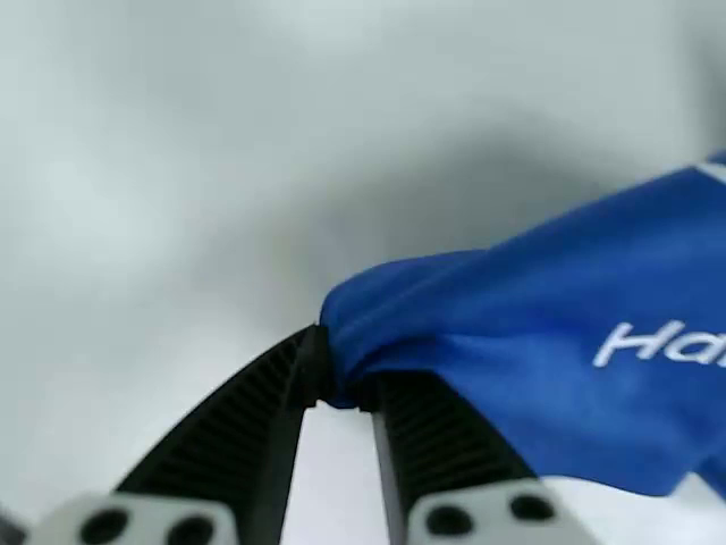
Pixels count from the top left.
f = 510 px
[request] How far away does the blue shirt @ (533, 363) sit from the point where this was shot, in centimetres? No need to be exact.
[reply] 13 cm
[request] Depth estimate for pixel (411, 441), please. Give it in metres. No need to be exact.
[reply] 0.09 m
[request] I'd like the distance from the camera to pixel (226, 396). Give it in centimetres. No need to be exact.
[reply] 10 cm
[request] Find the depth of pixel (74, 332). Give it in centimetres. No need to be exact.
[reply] 22 cm
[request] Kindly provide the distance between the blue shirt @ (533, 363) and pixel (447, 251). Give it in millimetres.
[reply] 76 mm
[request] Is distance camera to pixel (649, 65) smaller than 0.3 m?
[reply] Yes
